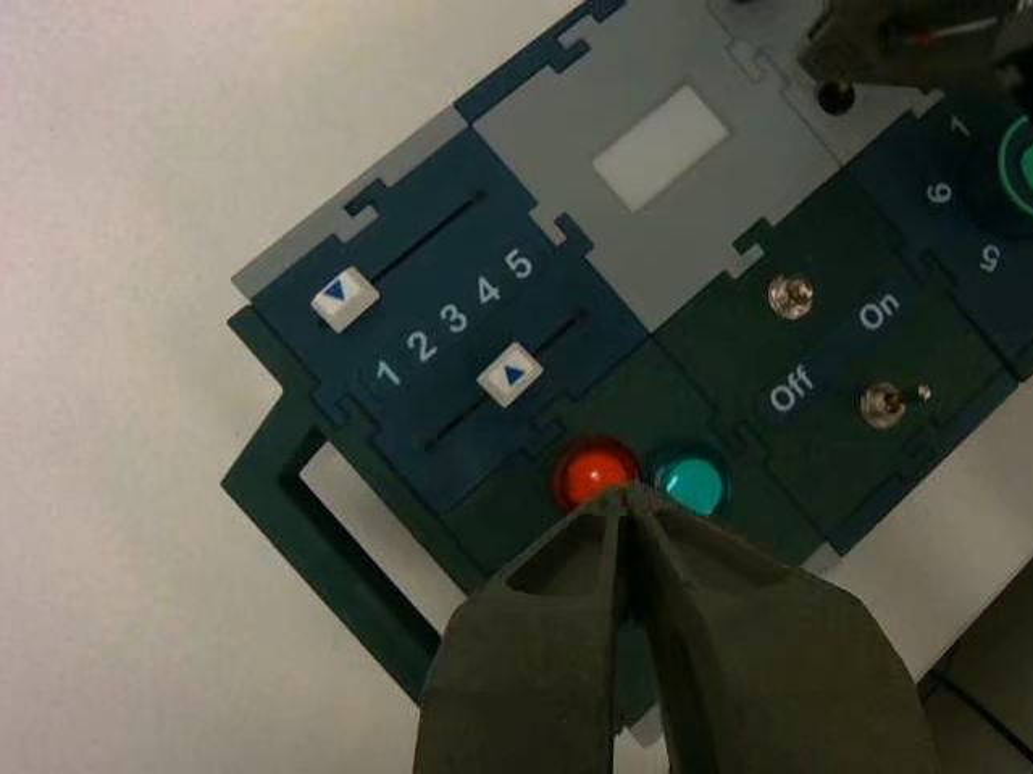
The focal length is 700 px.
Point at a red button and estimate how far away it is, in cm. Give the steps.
Position in the image: (596, 468)
Edge pixels: (552, 486), (628, 451)
Apparent span = √((628 − 552)² + (486 − 451)²) = 84 px
True span ≈ 2.9 cm
Distance = focal length × true span / apparent span = 700 × 2.9 / 84 = 24.2 cm
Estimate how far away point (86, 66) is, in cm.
31.5
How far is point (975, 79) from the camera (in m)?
0.198
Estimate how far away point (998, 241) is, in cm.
26.8
